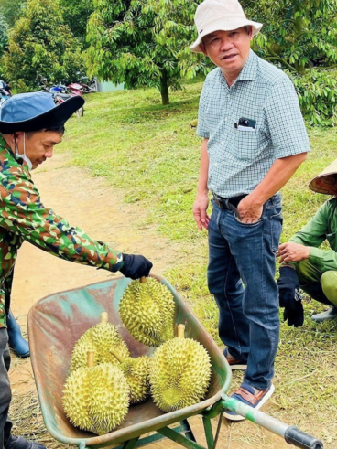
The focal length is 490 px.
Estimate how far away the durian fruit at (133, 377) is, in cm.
239.6
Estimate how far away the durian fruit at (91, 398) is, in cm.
210.4
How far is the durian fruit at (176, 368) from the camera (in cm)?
219.1
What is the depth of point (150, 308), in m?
2.512
